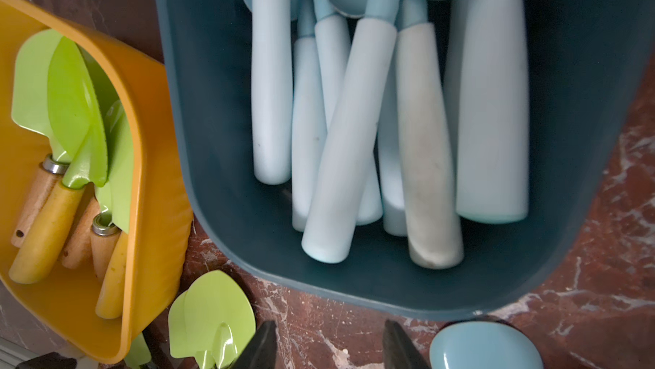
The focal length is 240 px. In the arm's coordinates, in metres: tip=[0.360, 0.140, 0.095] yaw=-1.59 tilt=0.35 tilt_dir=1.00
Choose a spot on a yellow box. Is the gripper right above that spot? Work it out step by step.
Yellow box: at (61, 299)
Where the gripper would land: (345, 290)
Offset right in the image ~ -0.270 m
Offset up in the image ~ -0.079 m
Image right, in the arm's axes = (cos(yaw), sin(yaw)) = (cos(-1.59), sin(-1.59)) = (-0.019, -1.000)
Image up, in the arm's axes = (-sin(yaw), cos(yaw)) = (1.000, -0.019)
Move = offset right * image right + offset up * image up = -0.270 * (-0.019, -1.000) + (-0.079) * (1.000, -0.019) = (-0.074, 0.272) m
Goal = tip + move = (0.360, 0.140) + (-0.074, 0.272) = (0.286, 0.412) m
Distance to move = sqrt((-0.074)**2 + 0.272**2) = 0.282 m
Lined up (within 0.02 m)? 0.282 >= 0.02, so no
